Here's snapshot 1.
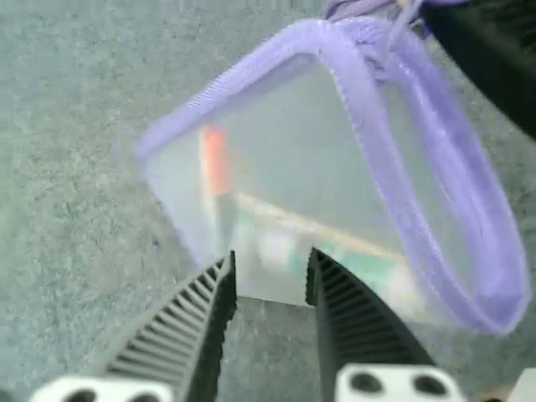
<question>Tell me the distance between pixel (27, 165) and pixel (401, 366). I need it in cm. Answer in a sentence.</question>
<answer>distance from pixel (27, 165) to pixel (401, 366) is roughly 34.7 centimeters</answer>
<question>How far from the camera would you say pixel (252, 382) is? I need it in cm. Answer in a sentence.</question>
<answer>Pixel (252, 382) sits 27.8 centimeters from the camera.</answer>
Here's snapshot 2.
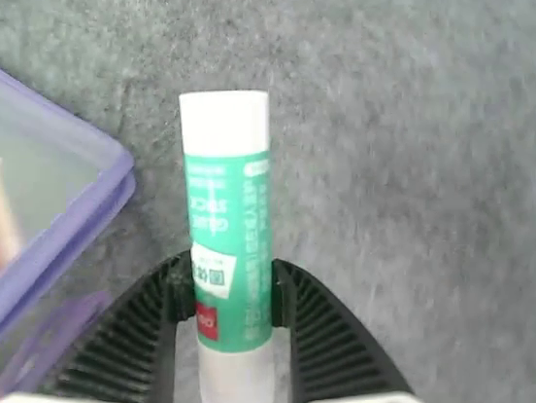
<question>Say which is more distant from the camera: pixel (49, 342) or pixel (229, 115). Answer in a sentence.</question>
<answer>Between pixel (49, 342) and pixel (229, 115), the greater distance from the camera belongs to pixel (49, 342).</answer>
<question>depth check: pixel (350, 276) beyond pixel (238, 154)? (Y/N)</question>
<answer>Y.</answer>
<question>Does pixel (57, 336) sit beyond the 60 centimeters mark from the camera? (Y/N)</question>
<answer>N.</answer>
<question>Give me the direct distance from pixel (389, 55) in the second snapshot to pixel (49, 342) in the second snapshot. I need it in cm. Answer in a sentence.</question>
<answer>Pixel (389, 55) in the second snapshot and pixel (49, 342) in the second snapshot are 26.1 centimeters apart.</answer>
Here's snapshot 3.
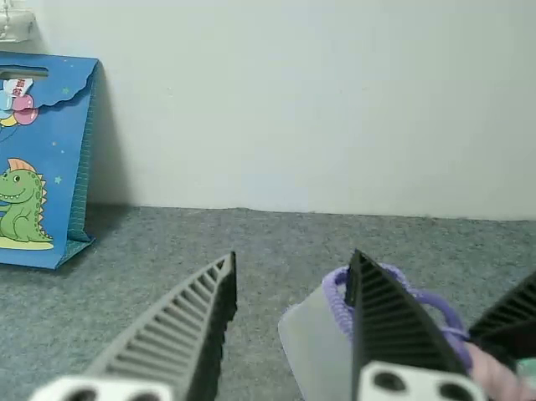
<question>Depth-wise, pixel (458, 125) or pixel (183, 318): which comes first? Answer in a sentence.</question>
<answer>Looking at pixel (458, 125) and pixel (183, 318), the camera sits closer to pixel (183, 318).</answer>
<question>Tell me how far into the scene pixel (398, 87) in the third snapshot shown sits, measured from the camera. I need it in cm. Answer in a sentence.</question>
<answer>Looking through the camera, pixel (398, 87) in the third snapshot shown is about 46.0 centimeters away.</answer>
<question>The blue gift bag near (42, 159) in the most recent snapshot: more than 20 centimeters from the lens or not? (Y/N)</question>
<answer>Y.</answer>
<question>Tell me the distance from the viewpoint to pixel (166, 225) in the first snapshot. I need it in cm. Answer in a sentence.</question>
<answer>The distance between the lens and pixel (166, 225) in the first snapshot is 31.8 centimeters.</answer>
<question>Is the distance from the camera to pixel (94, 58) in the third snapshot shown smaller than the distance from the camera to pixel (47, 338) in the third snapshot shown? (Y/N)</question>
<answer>N.</answer>
